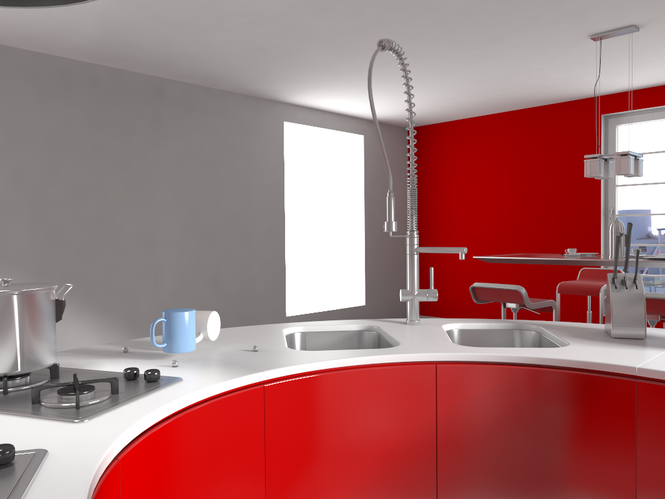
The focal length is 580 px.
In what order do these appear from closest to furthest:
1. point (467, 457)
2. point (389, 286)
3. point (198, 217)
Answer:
1. point (467, 457)
2. point (198, 217)
3. point (389, 286)

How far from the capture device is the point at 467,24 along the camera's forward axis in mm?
3914

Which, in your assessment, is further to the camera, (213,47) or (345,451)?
(213,47)

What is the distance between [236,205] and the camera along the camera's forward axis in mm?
5740

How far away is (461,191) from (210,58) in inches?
148

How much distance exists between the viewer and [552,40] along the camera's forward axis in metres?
4.26

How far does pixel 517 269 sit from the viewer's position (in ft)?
22.0

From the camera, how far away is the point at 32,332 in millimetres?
1133

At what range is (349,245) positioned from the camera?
288 inches

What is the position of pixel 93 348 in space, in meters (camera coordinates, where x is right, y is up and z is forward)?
(-0.65, -0.27, 1.57)

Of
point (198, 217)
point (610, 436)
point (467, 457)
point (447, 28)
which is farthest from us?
point (198, 217)

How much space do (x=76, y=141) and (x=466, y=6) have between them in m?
3.13

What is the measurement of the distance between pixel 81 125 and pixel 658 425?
15.0 feet

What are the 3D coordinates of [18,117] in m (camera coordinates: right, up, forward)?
(-2.35, 0.99, 4.31)

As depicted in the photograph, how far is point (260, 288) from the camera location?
5.97m

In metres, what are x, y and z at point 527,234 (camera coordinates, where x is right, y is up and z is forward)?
(2.24, 0.18, 6.61)

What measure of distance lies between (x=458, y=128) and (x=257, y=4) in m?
4.19

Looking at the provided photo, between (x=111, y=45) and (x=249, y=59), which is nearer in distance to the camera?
(x=111, y=45)

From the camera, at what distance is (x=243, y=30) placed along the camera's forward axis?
399cm

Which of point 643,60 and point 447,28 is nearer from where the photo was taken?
point 447,28

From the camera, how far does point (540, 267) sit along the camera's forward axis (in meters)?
6.51

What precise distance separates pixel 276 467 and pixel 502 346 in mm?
949

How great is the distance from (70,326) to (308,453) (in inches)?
150
